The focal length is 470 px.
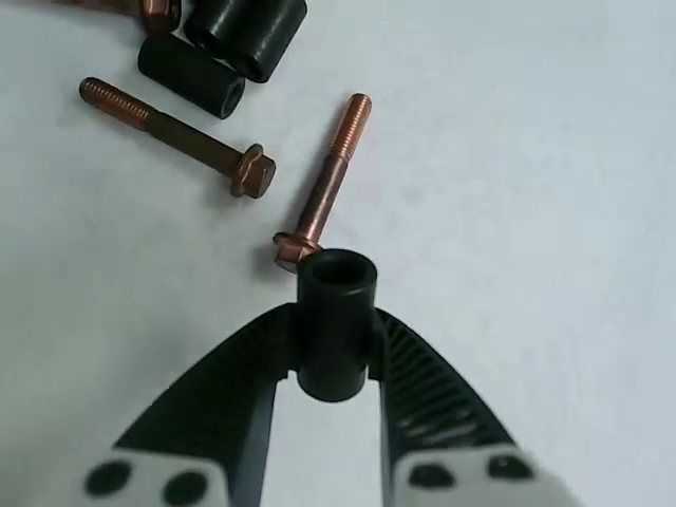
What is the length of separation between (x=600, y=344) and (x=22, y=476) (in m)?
0.22

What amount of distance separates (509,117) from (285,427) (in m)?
0.16

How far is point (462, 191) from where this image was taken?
196mm

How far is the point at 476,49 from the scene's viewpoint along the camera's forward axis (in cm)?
20.9

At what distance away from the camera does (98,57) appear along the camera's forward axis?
18.2 centimetres

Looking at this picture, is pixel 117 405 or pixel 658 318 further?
pixel 658 318

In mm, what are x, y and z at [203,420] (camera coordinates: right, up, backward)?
(-27, -31, -89)

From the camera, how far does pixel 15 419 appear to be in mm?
161

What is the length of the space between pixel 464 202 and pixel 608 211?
65 millimetres

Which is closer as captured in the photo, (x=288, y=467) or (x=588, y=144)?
(x=288, y=467)

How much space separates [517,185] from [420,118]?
4.9cm

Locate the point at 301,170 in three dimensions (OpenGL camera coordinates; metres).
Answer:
(-0.018, 0.033, -0.189)

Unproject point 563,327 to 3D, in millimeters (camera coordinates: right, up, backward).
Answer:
(87, -30, -192)

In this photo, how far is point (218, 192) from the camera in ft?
0.60

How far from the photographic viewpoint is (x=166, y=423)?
0.289ft

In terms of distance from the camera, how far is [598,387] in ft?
0.62

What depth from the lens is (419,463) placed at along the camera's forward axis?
7.9 centimetres

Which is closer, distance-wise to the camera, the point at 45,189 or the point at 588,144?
the point at 45,189

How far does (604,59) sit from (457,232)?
0.11 meters

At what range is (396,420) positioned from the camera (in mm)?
91
